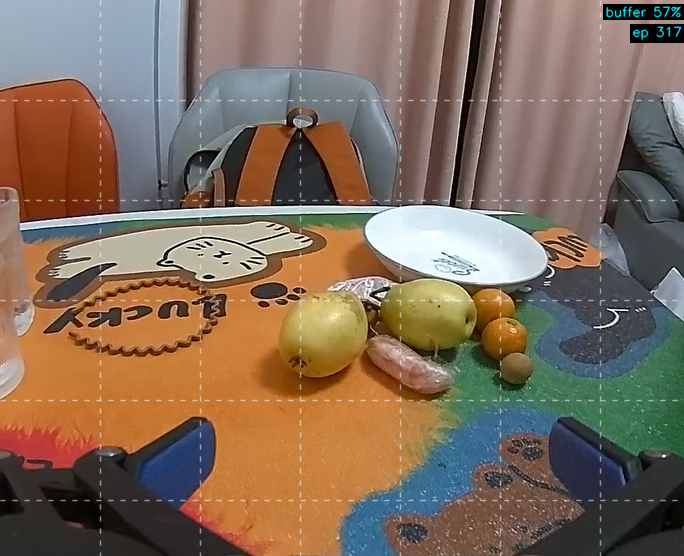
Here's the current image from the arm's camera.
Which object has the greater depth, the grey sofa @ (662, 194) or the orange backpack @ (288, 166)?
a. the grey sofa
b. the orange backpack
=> a.
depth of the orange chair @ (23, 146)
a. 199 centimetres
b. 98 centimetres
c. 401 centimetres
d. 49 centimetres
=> b.
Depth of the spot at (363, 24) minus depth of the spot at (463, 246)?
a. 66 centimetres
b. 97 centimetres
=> b.
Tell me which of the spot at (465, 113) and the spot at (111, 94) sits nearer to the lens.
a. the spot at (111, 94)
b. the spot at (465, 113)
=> a.
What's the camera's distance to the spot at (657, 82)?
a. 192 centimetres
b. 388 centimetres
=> a.
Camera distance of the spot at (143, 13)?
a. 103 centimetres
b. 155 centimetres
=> a.
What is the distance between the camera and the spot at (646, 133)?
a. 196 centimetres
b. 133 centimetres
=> a.
